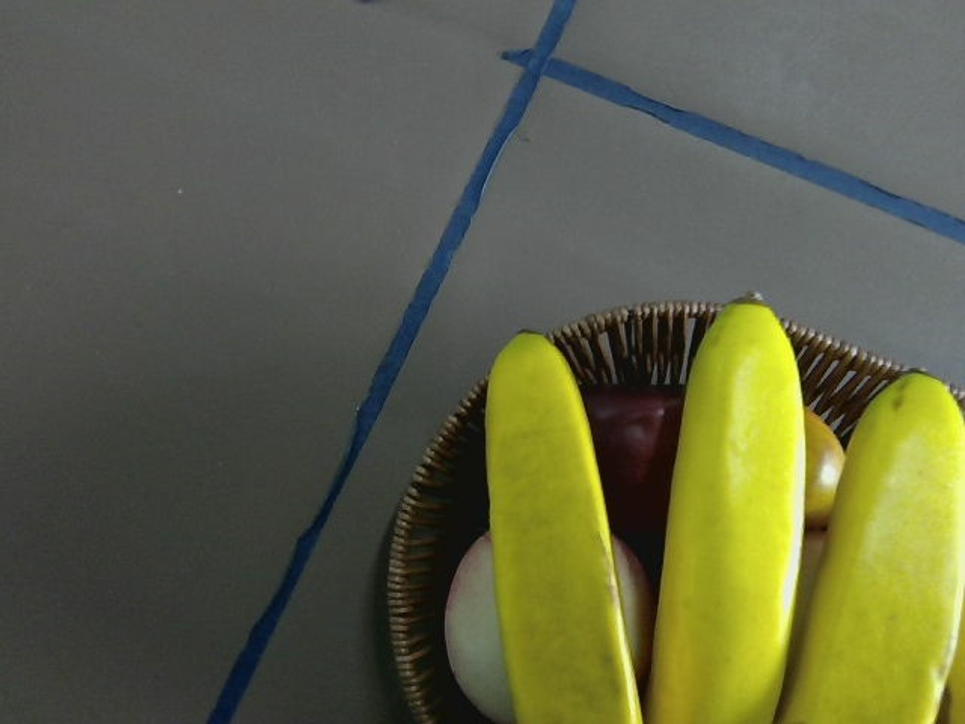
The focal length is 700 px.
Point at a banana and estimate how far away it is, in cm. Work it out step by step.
Pixel: (735, 524)
Opposite edges: (669, 506), (802, 522)
Size in the image = sqrt((802 - 669)^2 + (522 - 506)^2) = 134 px
Actual size ≈ 4.0 cm
Depth = focal length * actual size / size in the image = 700 * 4.0 / 134 = 20.9 cm
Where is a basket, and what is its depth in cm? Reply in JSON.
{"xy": [638, 346], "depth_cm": 28.8}
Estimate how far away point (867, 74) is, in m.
0.322
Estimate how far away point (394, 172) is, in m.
0.340
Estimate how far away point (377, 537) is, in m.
0.326
